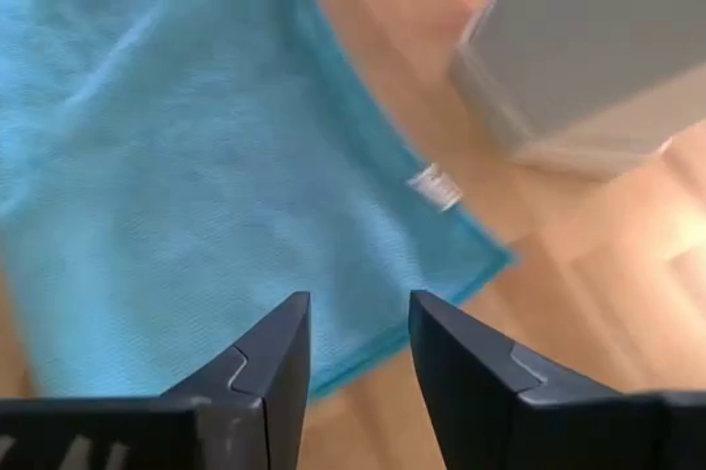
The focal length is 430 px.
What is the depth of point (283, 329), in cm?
8.1
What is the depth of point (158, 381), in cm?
17.4
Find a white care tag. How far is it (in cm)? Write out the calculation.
Position in the image: (430, 182)
Opposite edges: (420, 173), (454, 203)
Apparent span = √((454 - 420)² + (203 - 173)²) = 45 px
Real span ≈ 2.3 cm
Distance from the camera = focal length · real span / apparent span = 430 · 2.3 / 45 = 22.0 cm
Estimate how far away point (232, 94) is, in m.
0.22
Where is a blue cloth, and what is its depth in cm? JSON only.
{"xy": [192, 161], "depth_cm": 20.9}
